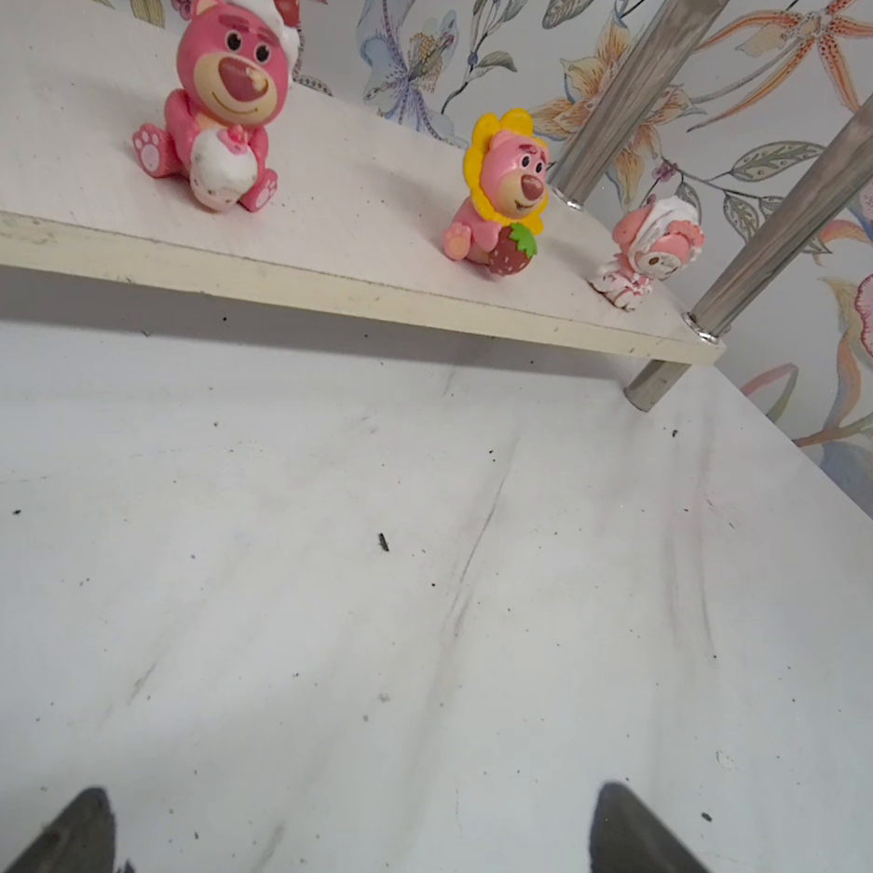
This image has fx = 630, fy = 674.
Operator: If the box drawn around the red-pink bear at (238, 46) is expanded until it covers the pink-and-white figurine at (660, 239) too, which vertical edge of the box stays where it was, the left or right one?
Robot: left
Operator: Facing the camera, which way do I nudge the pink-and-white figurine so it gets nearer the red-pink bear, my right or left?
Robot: right
